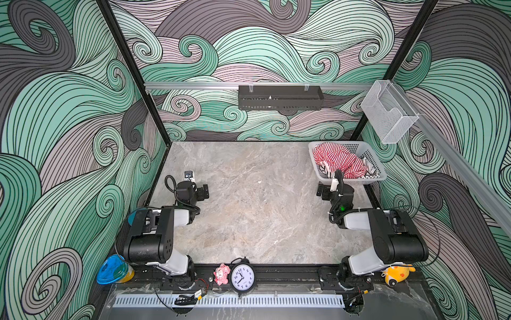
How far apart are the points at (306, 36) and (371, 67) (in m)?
0.362
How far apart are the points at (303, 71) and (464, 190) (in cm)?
74.5
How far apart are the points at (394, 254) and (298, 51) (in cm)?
81.5
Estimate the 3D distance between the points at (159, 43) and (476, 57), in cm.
111.5
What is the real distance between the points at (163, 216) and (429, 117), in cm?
97.9
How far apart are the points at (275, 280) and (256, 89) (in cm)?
85.2
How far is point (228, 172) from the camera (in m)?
1.082
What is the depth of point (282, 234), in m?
0.868
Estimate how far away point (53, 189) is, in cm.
55.1
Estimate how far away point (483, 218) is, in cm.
56.6
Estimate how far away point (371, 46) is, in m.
0.845
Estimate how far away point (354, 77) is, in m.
0.954
